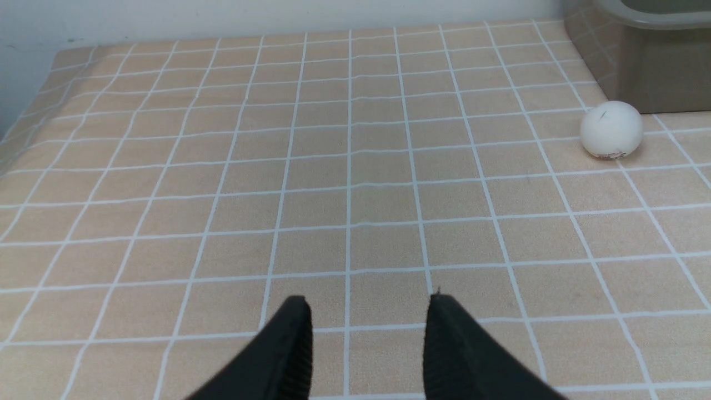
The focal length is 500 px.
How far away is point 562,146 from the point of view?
374mm

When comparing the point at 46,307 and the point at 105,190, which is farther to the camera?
the point at 105,190

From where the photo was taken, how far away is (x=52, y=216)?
0.352 meters

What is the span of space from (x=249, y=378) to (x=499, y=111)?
372mm

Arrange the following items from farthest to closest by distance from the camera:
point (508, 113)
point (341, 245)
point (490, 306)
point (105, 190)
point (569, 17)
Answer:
point (569, 17), point (508, 113), point (105, 190), point (341, 245), point (490, 306)

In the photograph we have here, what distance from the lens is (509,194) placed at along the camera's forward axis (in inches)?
13.38

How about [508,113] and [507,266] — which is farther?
[508,113]

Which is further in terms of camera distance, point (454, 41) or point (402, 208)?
point (454, 41)

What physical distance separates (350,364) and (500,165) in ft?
0.609

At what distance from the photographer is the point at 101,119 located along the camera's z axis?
44.2 centimetres

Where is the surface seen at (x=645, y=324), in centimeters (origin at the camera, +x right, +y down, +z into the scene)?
(15.0, 6.2, 26.3)

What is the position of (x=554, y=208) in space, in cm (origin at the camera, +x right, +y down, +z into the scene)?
(12.8, 0.1, 32.8)

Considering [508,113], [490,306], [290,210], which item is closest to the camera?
[490,306]

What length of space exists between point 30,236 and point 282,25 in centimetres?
33.8

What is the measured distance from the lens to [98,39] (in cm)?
57.0

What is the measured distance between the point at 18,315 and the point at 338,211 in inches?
7.81

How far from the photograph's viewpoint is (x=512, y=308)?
0.275 metres

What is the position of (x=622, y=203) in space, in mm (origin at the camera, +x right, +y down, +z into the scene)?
(172, -2, 327)

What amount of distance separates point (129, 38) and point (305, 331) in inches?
22.50

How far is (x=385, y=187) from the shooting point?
0.352 metres

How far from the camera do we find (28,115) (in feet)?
1.496

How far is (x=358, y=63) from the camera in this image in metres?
0.485

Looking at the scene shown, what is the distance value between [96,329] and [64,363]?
23mm
